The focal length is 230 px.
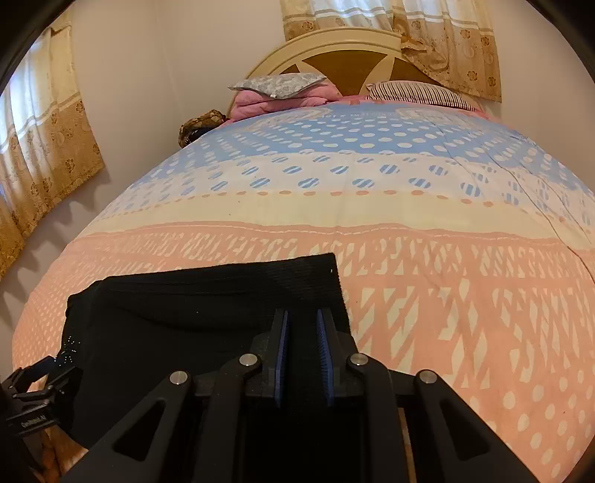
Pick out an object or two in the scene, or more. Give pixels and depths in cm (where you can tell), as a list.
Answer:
- grey pillow (277, 83): 91.1 cm
- headboard (346, 55)
- pants (193, 319): 12.7 cm
- striped pillow (420, 94): 88.1 cm

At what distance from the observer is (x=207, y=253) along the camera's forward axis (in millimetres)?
222

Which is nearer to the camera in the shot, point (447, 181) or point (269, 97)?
point (447, 181)

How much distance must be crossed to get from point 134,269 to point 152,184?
0.385 meters

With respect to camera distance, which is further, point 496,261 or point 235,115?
point 235,115

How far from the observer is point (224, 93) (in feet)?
4.424

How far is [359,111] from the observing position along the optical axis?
712 mm

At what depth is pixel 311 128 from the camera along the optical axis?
555 millimetres

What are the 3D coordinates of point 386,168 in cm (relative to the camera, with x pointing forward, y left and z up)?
(29.7, -12.6, 12.7)

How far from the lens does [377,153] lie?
1.139 feet

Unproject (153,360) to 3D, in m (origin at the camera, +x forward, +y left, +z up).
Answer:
(0.110, 0.090, -0.065)

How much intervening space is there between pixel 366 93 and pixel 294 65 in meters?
0.521

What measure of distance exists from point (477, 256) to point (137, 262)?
365 mm

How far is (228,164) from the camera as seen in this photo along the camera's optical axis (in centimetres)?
42.3

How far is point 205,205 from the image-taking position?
30.1cm

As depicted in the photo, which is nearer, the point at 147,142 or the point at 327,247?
the point at 327,247

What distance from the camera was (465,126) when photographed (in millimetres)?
499

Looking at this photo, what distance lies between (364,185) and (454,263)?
15.6 centimetres
